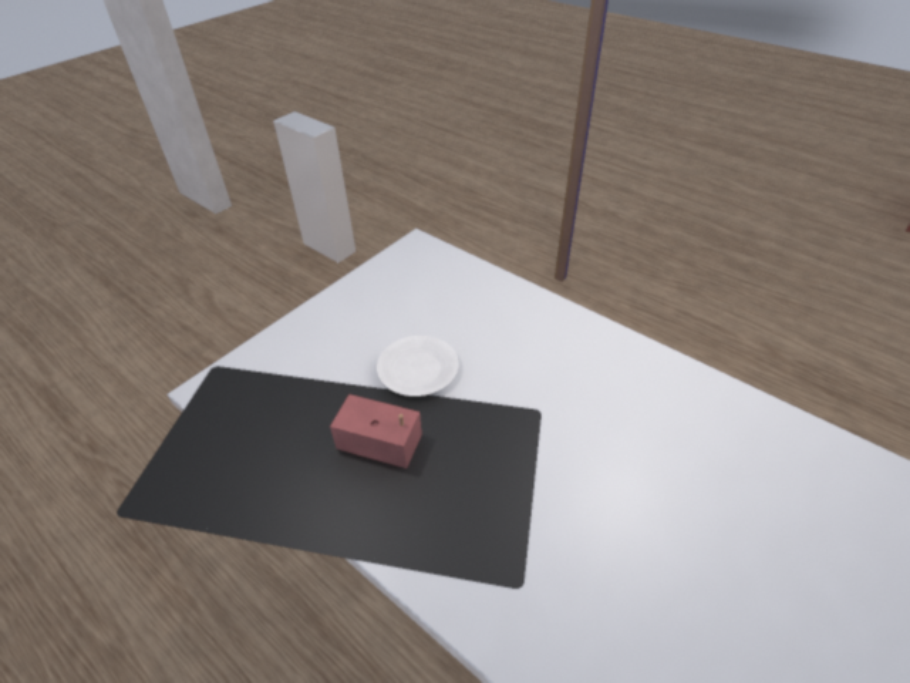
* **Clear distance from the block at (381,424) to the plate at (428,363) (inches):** 2
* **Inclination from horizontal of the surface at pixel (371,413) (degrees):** 1
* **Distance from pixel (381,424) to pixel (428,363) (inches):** 8
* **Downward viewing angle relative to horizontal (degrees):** 45
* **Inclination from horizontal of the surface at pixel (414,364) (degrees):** 0
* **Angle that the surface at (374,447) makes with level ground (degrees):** 90
